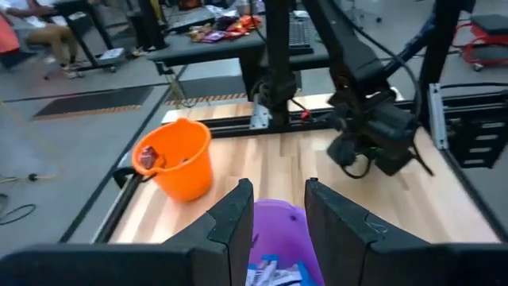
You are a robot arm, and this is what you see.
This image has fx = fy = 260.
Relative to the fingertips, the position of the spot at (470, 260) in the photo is lower.
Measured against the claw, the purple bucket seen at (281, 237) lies right.
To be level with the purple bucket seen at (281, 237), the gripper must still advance 25.2cm.
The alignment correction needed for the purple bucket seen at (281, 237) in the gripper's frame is 3.1cm right and 23.4cm down.
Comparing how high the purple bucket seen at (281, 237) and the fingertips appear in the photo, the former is lower.
